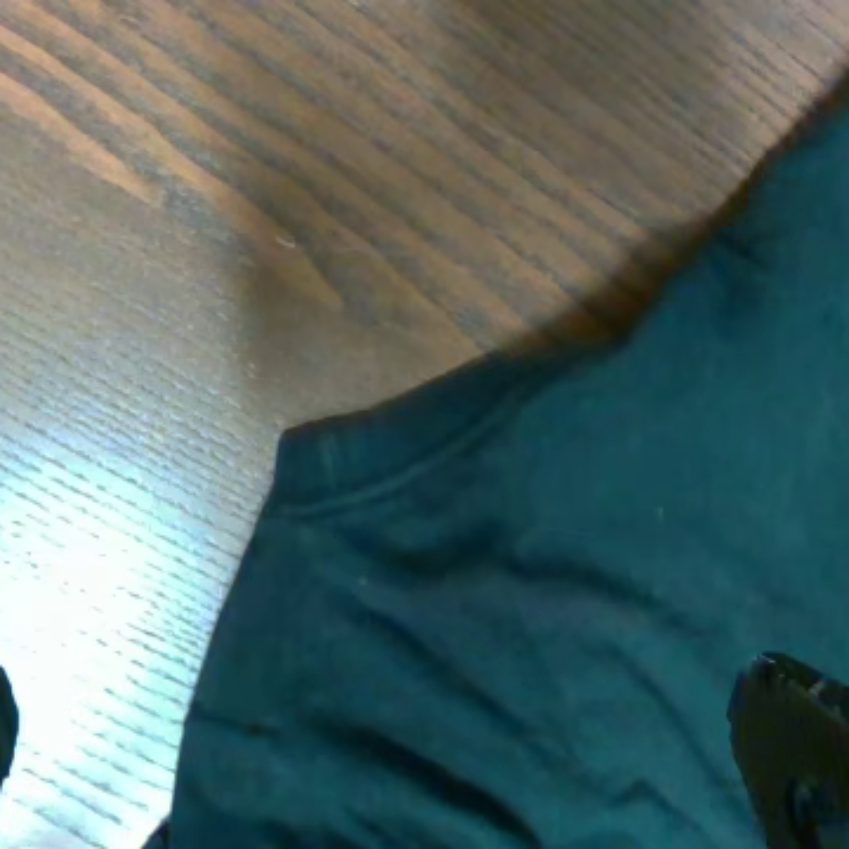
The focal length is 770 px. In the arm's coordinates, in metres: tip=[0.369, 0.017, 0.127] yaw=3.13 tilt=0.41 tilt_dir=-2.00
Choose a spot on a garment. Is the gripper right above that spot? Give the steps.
Garment: pixel (807, 479)
Where the gripper would land: (293, 499)
Error right in the picture ≈ 0.171 m
Error up in the picture ≈ 0.003 m
Picture right, in the arm's axes = (cos(yaw), sin(yaw)) = (cos(3.13), sin(3.13)) = (-1.000, 0.012)
Picture up, in the arm's axes = (-sin(yaw), cos(yaw)) = (-0.012, -1.000)
Move = error right * picture right + error up * picture up = 0.171 * (-1.000, 0.012) + 0.003 * (-0.012, -1.000) = (-0.171, -0.001) m
New position = tip + move = (0.369, 0.017) + (-0.171, -0.001) = (0.198, 0.016) m
Length of the move = sqrt((-0.171)^2 + (-0.001)^2) = 0.171 m
Lined up (within 0.02 m)? 0.171 >= 0.02, so no
